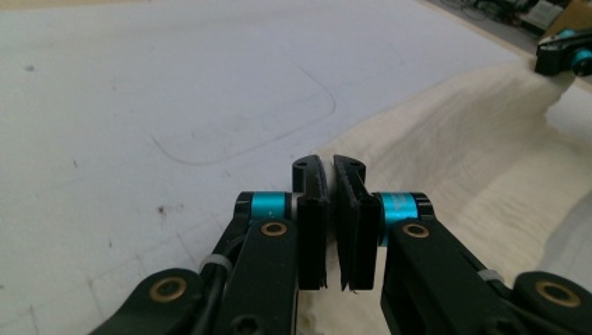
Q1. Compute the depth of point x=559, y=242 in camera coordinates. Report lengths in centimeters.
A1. 19.7 centimetres

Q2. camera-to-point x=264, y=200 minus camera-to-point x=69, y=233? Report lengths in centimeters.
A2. -5.7 centimetres

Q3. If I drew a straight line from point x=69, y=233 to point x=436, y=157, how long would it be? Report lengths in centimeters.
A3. 21.5 centimetres

